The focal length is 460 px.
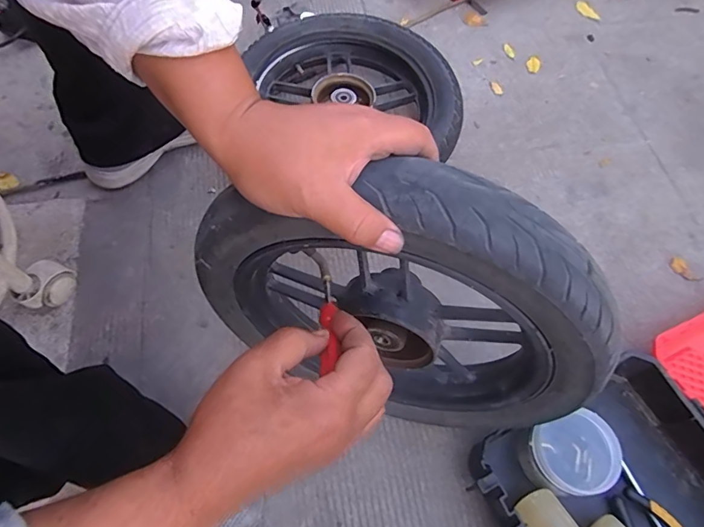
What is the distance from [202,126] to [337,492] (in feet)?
1.349

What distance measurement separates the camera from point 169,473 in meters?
0.230

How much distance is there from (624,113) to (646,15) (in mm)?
315

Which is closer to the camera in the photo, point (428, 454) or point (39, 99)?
point (428, 454)

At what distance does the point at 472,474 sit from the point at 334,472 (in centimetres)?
15.2

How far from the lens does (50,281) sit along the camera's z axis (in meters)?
0.564

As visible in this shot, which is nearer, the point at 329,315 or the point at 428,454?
the point at 329,315

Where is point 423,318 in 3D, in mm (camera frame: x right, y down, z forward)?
(57, 44, 370)

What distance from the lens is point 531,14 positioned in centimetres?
92.1

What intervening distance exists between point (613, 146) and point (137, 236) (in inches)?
29.55

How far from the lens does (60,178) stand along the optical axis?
27.08 inches

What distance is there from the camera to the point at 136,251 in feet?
2.093

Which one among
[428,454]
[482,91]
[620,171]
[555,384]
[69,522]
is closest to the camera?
[69,522]

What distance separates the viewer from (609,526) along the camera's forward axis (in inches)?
17.80

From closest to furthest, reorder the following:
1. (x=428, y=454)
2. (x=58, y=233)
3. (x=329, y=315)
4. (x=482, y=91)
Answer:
(x=329, y=315) < (x=428, y=454) < (x=58, y=233) < (x=482, y=91)

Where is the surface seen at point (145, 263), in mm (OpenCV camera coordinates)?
(-281, 0, 629)

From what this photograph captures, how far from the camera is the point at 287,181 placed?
243mm

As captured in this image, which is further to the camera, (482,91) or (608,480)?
(482,91)

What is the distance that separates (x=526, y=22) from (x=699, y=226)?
19.73 inches

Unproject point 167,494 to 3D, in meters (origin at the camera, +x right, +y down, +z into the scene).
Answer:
(-0.089, 0.112, 0.224)

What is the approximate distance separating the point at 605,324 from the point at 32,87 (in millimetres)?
930

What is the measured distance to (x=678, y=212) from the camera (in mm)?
704

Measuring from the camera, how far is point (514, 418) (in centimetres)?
42.8
